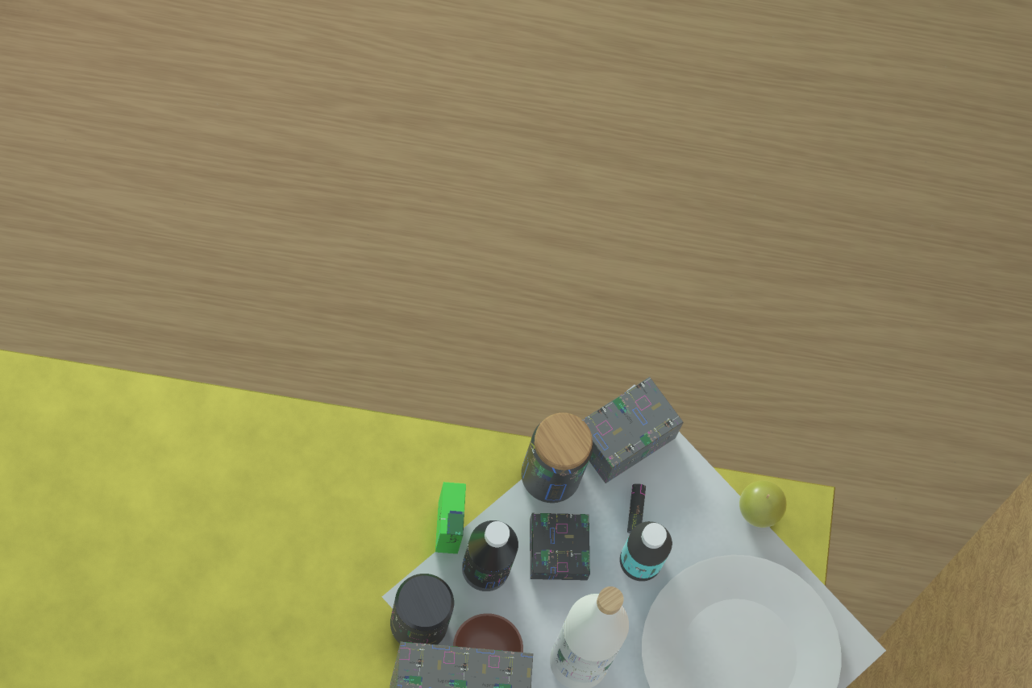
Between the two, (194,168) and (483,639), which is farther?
(194,168)

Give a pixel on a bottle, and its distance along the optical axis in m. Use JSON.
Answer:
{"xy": [589, 639], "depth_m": 3.207}

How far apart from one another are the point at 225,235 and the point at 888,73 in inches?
48.72

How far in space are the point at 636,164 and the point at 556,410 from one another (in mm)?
488

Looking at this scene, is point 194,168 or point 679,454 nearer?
point 679,454

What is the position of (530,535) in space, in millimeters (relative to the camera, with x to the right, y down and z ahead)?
(19, 249, 3448)

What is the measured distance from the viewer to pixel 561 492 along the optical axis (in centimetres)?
343.7

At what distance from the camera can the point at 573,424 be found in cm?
336.6

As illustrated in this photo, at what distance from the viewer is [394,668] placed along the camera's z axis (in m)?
3.28

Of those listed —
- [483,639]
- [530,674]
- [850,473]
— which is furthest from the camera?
[850,473]

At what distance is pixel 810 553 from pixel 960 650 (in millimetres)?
298

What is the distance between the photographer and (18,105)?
4.62 metres

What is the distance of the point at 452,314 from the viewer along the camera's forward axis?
4.56 meters

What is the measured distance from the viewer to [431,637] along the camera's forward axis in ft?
10.94

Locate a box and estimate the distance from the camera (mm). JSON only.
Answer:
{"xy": [559, 546], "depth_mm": 3432}

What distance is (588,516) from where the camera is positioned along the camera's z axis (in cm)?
345.1

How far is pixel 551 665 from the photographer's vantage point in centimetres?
339.8

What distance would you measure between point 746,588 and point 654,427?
242 mm

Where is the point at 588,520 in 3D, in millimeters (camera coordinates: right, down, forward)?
(94, 229, 3448)
